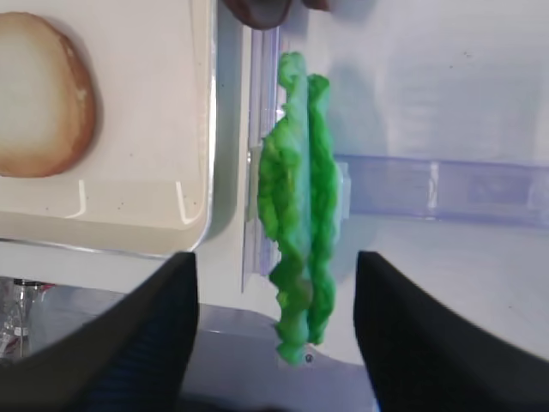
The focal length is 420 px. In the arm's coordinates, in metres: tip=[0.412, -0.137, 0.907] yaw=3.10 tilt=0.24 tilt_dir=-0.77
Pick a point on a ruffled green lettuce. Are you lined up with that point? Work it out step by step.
Ruffled green lettuce: pixel (300, 197)
Going straight down, the gripper lands at: (275, 278)
Offset right in the image ≈ 0.007 m
Offset up in the image ≈ 0.024 m
Image right, in the arm's axes = (cos(yaw), sin(yaw)) = (cos(3.10), sin(3.10)) = (-0.999, 0.042)
Image up, in the arm's axes = (-sin(yaw), cos(yaw)) = (-0.042, -0.999)
Move = offset right × image right + offset up × image up = 0.007 × (-0.999, 0.042) + 0.024 × (-0.042, -0.999) = (-0.008, -0.024) m
Target = tip + move = (0.412, -0.137) + (-0.008, -0.024) = (0.404, -0.161) m
Distance to move = √((-0.008)² + (-0.024)²) = 0.025 m
Lined up (within 0.02 m)? 0.025 ≥ 0.02, so no
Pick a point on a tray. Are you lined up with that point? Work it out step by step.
Tray: pixel (202, 129)
Going straight down, the gripper lands at: (275, 278)
Offset right in the image ≈ -0.067 m
Offset up in the image ≈ 0.034 m
Image right, in the arm's axes = (cos(yaw), sin(yaw)) = (cos(3.10), sin(3.10)) = (-0.999, 0.042)
Image up, in the arm's axes = (-sin(yaw), cos(yaw)) = (-0.042, -0.999)
Move = offset right × image right + offset up × image up = -0.067 × (-0.999, 0.042) + 0.034 × (-0.042, -0.999) = (0.066, -0.037) m
Target = tip + move = (0.412, -0.137) + (0.066, -0.037) = (0.478, -0.174) m
Distance to move = √(0.066² + (-0.037)²) = 0.076 m
Lined up (within 0.02 m)? 0.076 ≥ 0.02, so no
